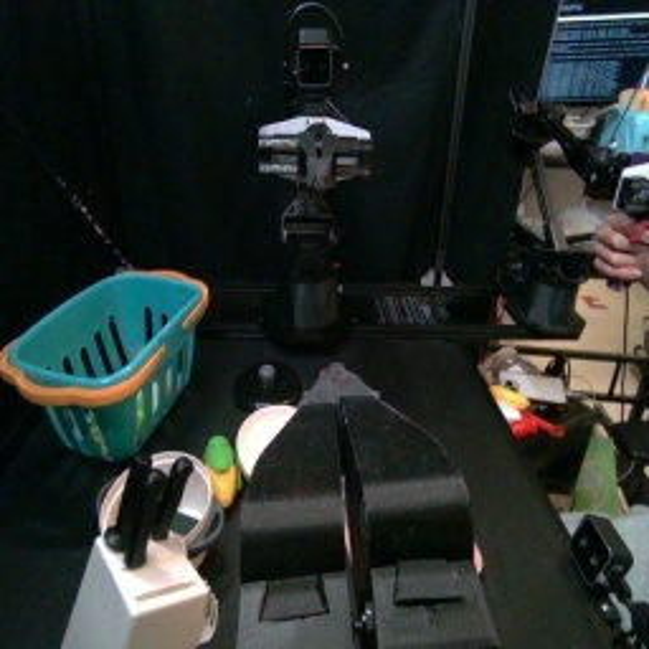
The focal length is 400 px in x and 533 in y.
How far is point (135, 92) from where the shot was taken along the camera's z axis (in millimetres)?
850

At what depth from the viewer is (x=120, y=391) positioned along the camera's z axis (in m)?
0.474

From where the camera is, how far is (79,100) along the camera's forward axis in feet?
2.525

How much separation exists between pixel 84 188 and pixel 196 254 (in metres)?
0.257

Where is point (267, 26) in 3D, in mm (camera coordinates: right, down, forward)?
(-122, -471, 821)

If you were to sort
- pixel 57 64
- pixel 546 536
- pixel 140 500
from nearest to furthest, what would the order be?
1. pixel 140 500
2. pixel 546 536
3. pixel 57 64

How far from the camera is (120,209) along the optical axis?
0.922 metres

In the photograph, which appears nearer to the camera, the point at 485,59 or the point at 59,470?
the point at 59,470

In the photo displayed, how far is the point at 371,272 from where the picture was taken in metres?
0.972

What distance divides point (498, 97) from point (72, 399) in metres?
0.891

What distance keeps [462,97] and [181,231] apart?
0.678 meters

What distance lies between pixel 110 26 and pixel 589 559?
3.411 feet

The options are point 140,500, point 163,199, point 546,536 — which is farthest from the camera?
point 163,199

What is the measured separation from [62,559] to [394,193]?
2.550 ft

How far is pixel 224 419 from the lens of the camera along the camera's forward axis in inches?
23.77

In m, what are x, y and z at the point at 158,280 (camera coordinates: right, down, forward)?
(-0.288, -0.062, 0.681)

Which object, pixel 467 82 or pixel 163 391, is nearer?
pixel 163 391

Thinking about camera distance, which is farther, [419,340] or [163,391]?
[419,340]

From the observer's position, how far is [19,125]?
0.621 meters

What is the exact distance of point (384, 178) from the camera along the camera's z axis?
0.899 m

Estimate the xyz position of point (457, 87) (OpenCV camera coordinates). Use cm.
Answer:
(27.8, -38.3, 83.6)

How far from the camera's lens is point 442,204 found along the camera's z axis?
926 mm

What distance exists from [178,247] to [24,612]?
2.216 feet
